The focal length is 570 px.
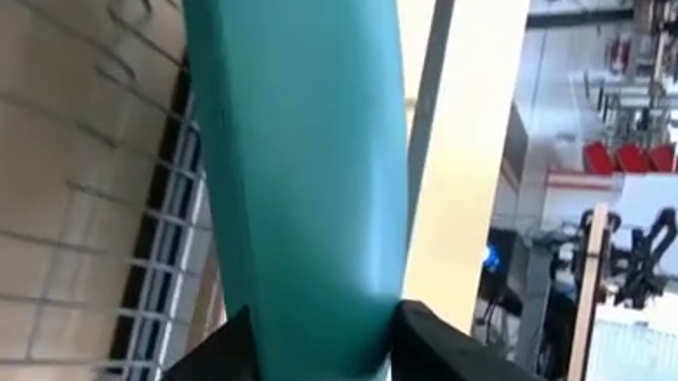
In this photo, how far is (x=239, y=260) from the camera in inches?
3.38

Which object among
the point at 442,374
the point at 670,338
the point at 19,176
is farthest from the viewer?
the point at 670,338

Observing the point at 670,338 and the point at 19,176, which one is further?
the point at 670,338

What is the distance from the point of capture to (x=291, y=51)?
3.18 inches

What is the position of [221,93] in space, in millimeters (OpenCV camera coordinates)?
(-17, -14, 78)

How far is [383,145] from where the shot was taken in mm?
91

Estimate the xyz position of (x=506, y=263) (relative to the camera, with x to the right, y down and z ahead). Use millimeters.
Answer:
(830, 369, 2904)

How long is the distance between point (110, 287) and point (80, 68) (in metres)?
0.111

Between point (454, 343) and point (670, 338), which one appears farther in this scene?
point (670, 338)

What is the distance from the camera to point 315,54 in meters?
0.082

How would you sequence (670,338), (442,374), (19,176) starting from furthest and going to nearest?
(670,338) > (19,176) > (442,374)

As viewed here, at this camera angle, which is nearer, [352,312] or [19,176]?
[352,312]

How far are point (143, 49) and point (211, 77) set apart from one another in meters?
0.234

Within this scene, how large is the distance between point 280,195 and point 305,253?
0.010 metres

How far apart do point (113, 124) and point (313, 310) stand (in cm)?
22.4

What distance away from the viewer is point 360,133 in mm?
88

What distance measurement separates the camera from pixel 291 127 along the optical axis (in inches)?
3.24

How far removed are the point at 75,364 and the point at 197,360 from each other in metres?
0.235

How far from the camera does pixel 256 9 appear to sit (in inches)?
3.06

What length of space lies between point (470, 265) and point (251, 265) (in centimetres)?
89.6

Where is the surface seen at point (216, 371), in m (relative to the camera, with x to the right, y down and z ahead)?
(-0.016, 0.023, 0.070)

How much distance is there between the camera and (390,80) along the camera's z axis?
0.091m

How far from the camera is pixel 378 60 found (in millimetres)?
88
